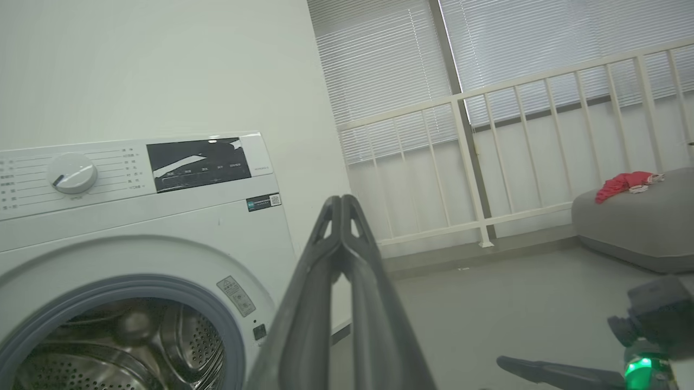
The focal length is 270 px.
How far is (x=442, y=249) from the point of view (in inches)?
72.09

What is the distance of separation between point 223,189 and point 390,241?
64.13 inches

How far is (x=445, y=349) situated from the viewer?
1000mm

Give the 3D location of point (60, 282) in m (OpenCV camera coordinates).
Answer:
(-0.391, 0.132, 0.344)

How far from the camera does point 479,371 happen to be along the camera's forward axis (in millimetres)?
858

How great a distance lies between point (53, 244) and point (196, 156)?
0.22 meters

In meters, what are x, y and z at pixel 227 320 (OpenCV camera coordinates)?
(-0.207, 0.237, 0.465)

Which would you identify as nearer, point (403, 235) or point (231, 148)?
point (231, 148)

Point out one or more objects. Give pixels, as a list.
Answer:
- railing (515, 147)
- grey cushion (640, 216)

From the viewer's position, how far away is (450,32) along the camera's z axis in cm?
153.0

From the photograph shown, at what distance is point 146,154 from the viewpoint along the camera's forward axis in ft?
1.39

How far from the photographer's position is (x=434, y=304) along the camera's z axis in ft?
4.35

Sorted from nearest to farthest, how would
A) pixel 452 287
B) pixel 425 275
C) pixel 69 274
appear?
1. pixel 69 274
2. pixel 452 287
3. pixel 425 275

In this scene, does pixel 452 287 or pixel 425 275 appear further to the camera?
pixel 425 275

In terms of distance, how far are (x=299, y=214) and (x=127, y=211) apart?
73.0 centimetres

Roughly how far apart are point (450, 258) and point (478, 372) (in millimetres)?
965

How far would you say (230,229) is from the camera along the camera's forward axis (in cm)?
46.5

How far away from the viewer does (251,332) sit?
0.48 meters
